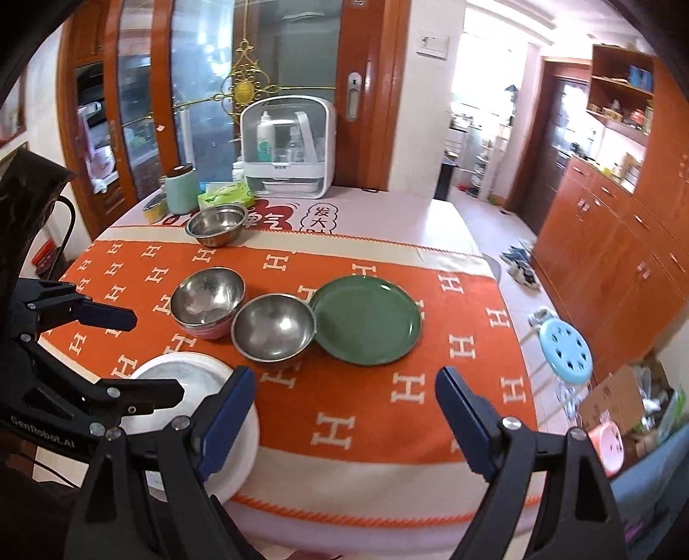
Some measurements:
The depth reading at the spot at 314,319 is 0.34 metres.
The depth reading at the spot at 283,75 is 0.58 metres.
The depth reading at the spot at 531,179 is 2.38 metres.
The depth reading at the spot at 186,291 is 0.36 metres.
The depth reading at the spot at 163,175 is 0.79 metres.
